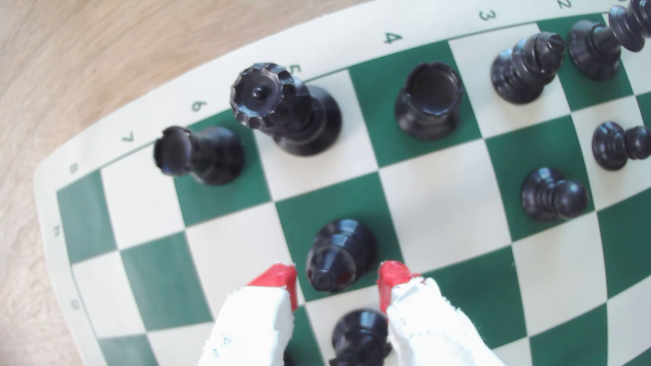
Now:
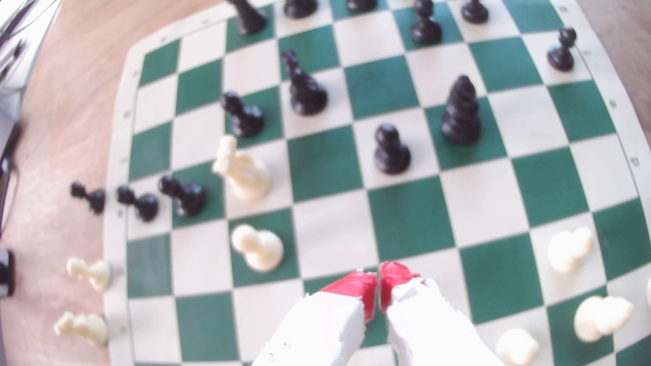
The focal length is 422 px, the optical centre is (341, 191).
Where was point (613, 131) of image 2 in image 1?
out of view
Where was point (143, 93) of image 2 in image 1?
[81, 271]
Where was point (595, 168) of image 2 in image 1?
out of view
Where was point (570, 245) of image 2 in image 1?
out of view
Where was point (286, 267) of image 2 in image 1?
out of view
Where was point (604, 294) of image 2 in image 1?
out of view
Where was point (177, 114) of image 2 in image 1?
[149, 326]
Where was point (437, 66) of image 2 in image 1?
[555, 264]
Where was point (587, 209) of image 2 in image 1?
out of view
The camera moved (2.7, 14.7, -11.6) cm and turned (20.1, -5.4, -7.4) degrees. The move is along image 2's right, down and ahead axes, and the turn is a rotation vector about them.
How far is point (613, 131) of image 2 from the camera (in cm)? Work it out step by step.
Match in image 1: out of view, so can't triangulate
Estimated depth ≈ 18.5 cm
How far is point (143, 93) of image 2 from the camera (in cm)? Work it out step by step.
Match in image 1: (81, 271)
Lens distortion: too large to triangulate
Estimated depth ≈ 26.3 cm
